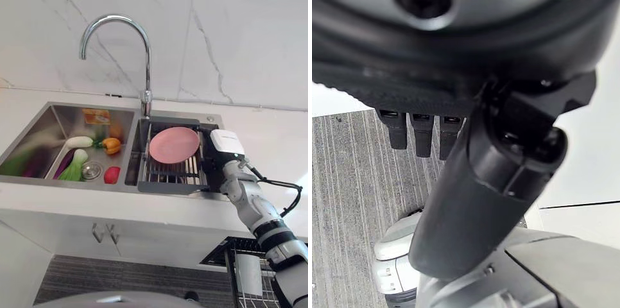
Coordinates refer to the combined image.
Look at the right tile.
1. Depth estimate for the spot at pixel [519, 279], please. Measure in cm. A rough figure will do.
7
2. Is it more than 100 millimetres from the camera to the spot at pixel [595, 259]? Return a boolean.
false
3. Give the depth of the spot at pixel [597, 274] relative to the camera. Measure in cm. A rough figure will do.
6
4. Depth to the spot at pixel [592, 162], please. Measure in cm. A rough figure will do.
34
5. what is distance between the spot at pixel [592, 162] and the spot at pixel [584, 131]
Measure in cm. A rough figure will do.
5
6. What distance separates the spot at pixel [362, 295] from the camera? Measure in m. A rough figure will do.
0.50
